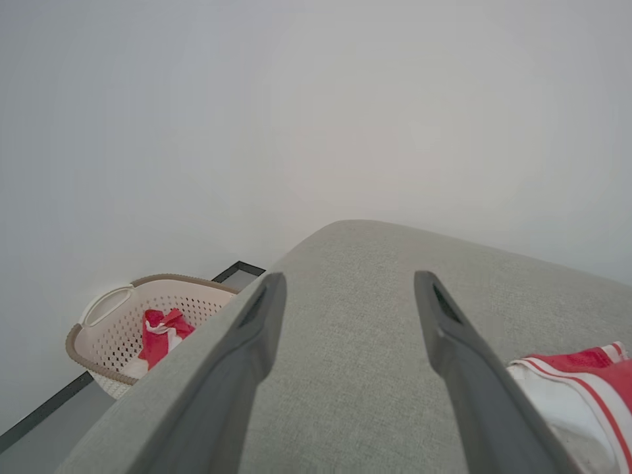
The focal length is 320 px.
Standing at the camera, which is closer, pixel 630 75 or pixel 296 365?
pixel 296 365

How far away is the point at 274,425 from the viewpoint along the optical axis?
0.228 m

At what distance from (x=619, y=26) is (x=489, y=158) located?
0.234 metres

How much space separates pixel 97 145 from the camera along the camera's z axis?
1.828 ft

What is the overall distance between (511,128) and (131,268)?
72.9 cm

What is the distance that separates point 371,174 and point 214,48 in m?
0.382

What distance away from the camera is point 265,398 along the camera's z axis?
0.247 metres

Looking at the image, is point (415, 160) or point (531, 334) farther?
point (415, 160)

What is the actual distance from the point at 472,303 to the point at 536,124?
0.336 meters

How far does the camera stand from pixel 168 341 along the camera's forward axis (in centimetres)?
68.3

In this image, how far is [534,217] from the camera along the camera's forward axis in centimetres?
51.5

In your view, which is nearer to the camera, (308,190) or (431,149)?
(431,149)

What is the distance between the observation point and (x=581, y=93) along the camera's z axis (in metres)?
0.402

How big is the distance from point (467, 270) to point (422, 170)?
0.276m

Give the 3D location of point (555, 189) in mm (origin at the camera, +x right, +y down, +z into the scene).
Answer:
(390, -78, 478)

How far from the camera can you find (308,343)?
0.923 feet

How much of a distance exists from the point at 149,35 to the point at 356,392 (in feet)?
2.168

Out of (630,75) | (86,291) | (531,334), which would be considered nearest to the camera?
(531,334)

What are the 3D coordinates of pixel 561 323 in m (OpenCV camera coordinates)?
(0.216, 0.077, 0.260)

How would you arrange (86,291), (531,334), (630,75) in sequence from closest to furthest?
(531,334), (630,75), (86,291)

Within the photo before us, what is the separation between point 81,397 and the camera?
0.623 meters

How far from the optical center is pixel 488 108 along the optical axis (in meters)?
0.464

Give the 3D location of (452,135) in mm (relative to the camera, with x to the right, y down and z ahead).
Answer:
(226, -168, 508)
